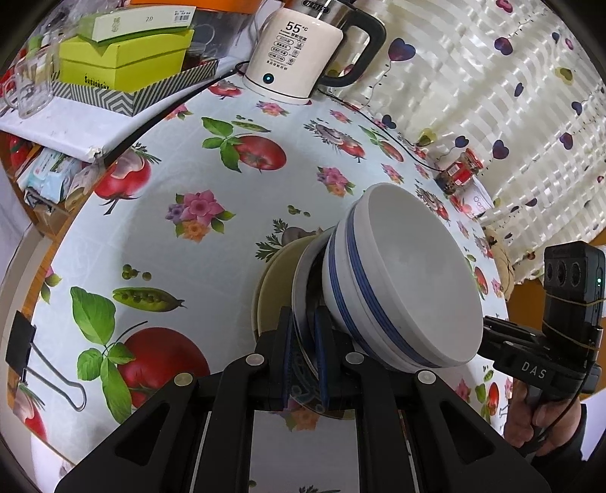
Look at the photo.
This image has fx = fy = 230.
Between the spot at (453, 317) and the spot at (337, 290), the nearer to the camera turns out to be the spot at (337, 290).
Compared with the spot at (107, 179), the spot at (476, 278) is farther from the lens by 23 centimeters.
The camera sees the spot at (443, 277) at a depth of 14 centimeters.
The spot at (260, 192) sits 23 centimeters from the camera.
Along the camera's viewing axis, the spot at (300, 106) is 38 centimeters out.
